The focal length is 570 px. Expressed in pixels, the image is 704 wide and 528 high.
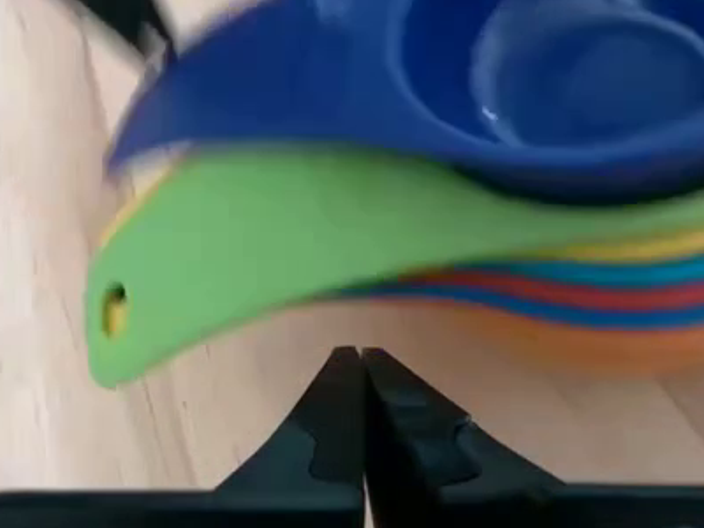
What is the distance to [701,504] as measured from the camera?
1.42 inches

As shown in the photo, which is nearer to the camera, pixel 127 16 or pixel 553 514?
pixel 553 514

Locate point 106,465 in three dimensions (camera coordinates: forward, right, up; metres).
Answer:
(0.164, -0.074, -0.061)

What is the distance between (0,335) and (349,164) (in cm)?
18.0

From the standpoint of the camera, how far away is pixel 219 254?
3.35 inches

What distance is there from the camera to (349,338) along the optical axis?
0.505ft

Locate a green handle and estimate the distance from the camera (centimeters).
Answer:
(131,310), 9.3 centimeters

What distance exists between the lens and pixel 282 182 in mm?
81

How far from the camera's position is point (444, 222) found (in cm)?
7.3

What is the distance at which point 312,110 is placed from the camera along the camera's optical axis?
0.260ft

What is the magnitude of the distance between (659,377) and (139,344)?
10.9 cm

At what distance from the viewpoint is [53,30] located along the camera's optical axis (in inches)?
10.00

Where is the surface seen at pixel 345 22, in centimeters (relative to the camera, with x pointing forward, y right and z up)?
(8.1, -0.1, 3.4)

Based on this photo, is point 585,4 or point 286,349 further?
point 286,349

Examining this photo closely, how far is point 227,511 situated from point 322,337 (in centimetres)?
12.4

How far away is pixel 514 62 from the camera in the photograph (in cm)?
8.7

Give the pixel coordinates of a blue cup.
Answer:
(578, 57)

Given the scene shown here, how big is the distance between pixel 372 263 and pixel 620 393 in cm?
8.3
